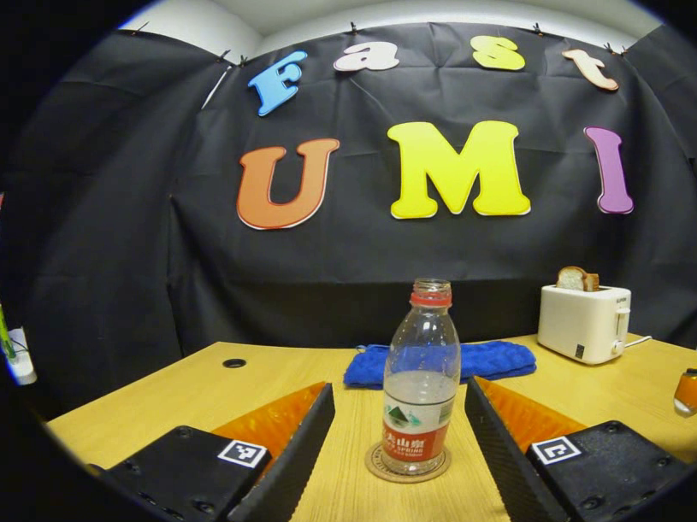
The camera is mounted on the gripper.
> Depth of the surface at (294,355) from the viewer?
57.7 cm
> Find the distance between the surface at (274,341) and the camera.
67.2 cm
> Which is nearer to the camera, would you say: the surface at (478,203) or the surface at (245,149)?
The surface at (478,203)
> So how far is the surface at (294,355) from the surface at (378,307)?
23.2 cm
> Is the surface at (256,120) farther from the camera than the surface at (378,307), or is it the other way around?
The surface at (256,120)
